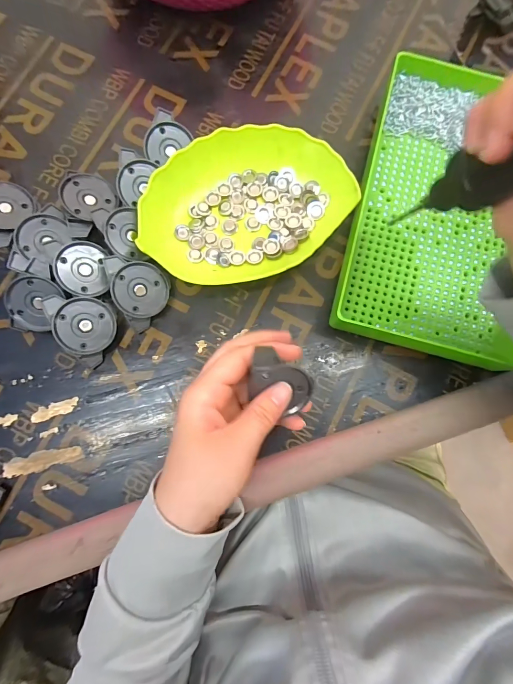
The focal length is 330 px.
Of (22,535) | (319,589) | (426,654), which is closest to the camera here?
(426,654)

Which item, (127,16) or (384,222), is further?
(127,16)

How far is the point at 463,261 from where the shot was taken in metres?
0.28

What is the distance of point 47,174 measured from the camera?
0.958 ft

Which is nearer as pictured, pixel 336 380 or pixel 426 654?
pixel 426 654

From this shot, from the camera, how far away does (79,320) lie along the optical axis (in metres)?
0.25

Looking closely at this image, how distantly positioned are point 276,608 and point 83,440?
0.21m

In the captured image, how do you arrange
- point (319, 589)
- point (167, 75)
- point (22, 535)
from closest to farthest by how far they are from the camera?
point (22, 535) → point (319, 589) → point (167, 75)

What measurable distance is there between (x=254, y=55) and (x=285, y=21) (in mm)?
50

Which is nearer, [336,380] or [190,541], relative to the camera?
[190,541]

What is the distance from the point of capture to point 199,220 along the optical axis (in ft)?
0.93

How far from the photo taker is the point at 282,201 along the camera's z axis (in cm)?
28.9

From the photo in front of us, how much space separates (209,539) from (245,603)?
138 mm

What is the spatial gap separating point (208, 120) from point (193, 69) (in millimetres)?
56

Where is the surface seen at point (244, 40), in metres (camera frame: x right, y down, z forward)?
(-0.012, -0.294, 0.323)

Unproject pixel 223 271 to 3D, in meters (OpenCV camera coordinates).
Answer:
(-0.027, -0.059, 0.276)

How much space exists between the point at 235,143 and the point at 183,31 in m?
0.15

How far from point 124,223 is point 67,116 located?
135mm

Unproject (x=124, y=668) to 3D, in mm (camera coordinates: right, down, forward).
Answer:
(-81, 199, 203)

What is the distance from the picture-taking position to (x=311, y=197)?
28.5cm

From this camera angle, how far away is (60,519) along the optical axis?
24.8cm

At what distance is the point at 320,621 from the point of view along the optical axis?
0.605 feet

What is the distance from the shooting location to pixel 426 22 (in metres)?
0.34
